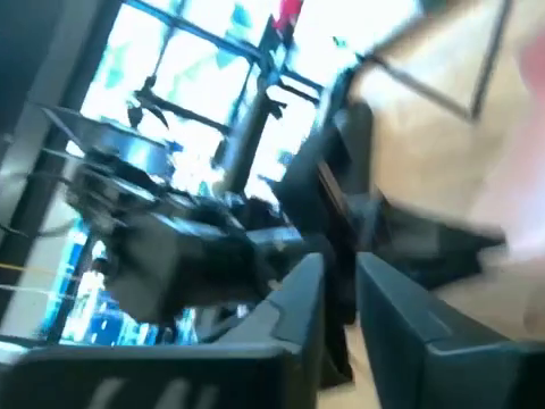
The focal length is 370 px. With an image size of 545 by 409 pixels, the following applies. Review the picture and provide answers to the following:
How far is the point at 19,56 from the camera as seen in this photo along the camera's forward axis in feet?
10.130

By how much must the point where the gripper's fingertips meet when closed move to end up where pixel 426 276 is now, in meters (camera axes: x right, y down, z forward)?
(0.069, 0.024, 0.100)

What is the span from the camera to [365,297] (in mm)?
90

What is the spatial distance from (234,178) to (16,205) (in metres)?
2.784

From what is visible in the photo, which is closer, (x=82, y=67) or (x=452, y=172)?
(x=452, y=172)

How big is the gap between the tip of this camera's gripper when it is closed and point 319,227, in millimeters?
103

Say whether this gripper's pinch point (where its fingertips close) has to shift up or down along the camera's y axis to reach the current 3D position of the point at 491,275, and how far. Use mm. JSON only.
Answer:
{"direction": "down", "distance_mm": 40}

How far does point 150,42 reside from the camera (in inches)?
133.22

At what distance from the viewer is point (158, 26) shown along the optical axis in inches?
133.90

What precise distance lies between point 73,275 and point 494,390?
3592 mm

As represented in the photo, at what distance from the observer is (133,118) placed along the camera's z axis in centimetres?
126.8

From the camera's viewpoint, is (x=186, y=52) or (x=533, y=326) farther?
(x=186, y=52)

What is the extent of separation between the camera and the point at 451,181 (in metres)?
0.367

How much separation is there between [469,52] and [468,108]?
8.1cm

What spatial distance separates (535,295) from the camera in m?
0.243

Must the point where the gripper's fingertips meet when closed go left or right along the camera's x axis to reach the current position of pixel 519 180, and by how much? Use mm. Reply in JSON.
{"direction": "right", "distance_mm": 184}

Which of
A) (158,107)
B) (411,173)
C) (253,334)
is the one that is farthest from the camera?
(158,107)

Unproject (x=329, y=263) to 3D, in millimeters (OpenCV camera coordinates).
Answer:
(33, 33, 205)

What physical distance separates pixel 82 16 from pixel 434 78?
356.1cm

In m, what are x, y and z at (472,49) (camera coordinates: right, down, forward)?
(0.230, -0.179, 0.400)

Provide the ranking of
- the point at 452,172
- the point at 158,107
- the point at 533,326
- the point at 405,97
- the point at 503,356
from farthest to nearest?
1. the point at 158,107
2. the point at 405,97
3. the point at 452,172
4. the point at 533,326
5. the point at 503,356

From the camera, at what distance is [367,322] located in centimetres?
8.9

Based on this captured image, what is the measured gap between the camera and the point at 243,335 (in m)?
0.061

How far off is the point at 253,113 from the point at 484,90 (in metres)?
0.760

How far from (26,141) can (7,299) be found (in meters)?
1.246

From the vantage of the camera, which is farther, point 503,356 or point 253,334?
point 253,334

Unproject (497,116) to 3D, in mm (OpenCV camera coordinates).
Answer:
(216, -85, 332)
